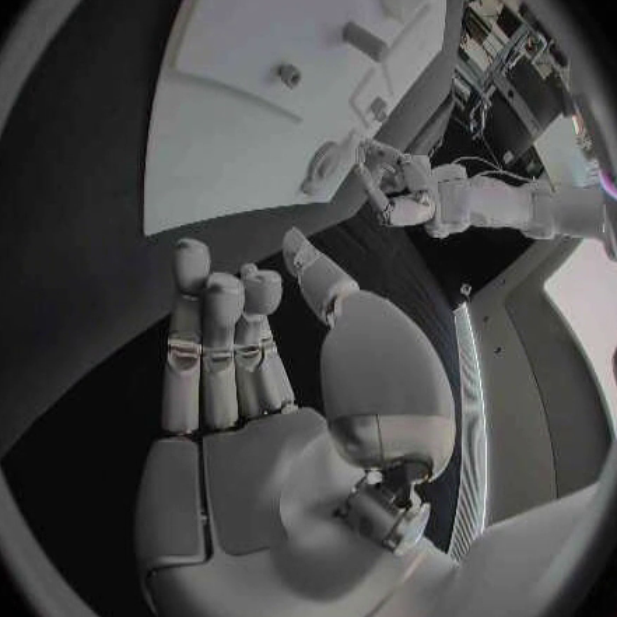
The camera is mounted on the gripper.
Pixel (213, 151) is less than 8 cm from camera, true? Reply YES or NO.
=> NO.
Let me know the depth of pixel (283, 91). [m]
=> 0.117 m.
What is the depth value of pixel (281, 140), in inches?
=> 6.6 in.
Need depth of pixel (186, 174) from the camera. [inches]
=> 4.5 in.
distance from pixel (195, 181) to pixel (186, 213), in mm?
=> 28 mm.
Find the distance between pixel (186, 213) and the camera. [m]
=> 0.143 m.
